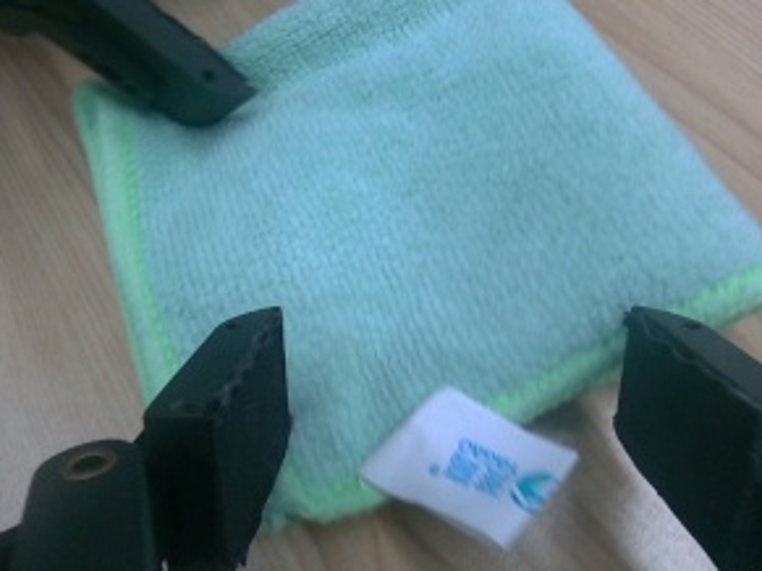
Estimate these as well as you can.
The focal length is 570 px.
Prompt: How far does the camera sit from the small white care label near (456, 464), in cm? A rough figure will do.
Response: 9 cm.

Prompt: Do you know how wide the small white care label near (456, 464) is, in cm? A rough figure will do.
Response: 2 cm.

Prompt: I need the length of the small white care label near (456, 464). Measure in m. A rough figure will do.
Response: 0.03 m.

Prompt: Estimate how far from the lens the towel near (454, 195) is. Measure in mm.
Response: 119 mm.

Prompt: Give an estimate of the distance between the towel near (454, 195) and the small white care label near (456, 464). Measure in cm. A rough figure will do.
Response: 6 cm.

